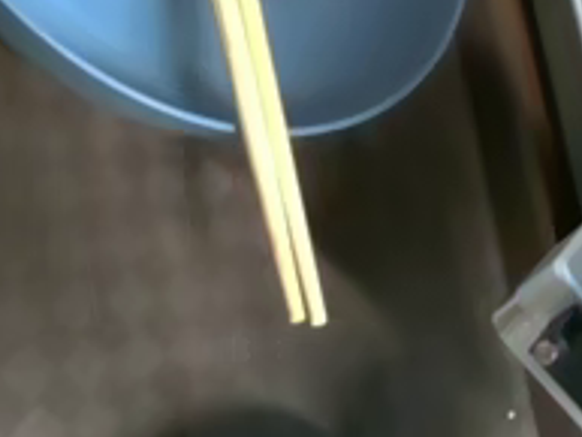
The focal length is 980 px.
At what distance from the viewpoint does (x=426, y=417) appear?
0.351 meters

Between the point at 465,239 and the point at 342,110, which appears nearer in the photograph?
the point at 342,110

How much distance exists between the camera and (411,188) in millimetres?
374

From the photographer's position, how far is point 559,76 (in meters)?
0.416

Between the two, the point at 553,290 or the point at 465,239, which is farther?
the point at 465,239

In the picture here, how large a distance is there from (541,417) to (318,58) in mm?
166

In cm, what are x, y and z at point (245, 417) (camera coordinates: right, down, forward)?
(-1.4, 6.4, 31.0)

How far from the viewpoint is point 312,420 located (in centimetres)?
32.3

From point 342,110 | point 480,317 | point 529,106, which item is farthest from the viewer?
point 529,106

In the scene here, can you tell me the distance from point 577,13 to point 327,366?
182 millimetres

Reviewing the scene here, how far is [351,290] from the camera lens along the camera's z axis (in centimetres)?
34.5

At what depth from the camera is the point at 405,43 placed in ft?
1.091

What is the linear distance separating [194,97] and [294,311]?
0.338ft

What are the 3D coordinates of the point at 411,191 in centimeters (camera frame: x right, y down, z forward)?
(4.6, -1.0, 37.3)

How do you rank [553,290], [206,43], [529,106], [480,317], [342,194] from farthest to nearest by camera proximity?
[529,106] > [480,317] > [342,194] > [206,43] > [553,290]

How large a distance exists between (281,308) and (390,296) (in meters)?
0.048

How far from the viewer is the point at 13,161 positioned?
0.288m

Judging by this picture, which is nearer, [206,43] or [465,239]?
[206,43]

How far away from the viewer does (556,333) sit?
0.216 meters

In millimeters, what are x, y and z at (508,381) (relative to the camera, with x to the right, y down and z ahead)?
(84, 63, 377)

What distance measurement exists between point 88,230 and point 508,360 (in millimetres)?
175

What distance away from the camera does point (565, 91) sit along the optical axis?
1.354 ft

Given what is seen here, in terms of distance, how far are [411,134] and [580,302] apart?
0.175 meters
